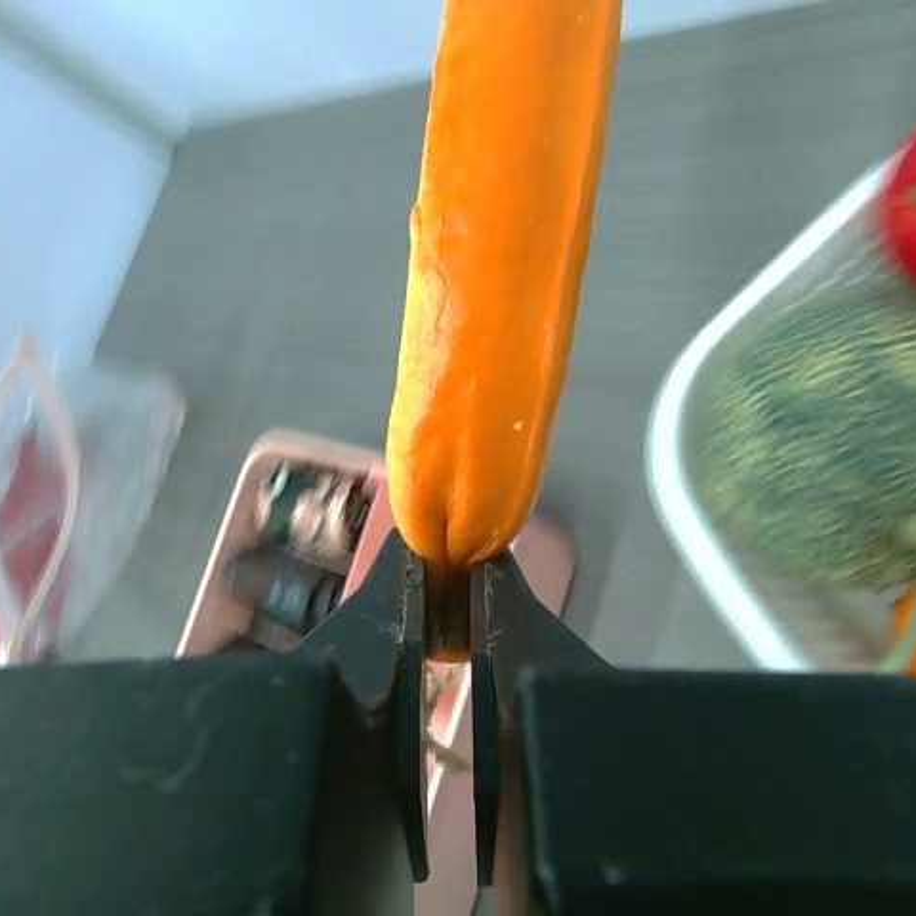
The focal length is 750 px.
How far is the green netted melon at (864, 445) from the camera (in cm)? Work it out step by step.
Actual size ≈ 11.3 cm
Endpoints: (849, 585), (882, 288)
Apparent size = √((882 − 849)² + (585 − 288)²) = 299 px
Distance = focal length × actual size / apparent size = 750 × 11.3 / 299 = 28.3 cm
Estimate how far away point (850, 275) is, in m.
0.339
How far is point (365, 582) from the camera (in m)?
0.112
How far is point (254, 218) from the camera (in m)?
0.776
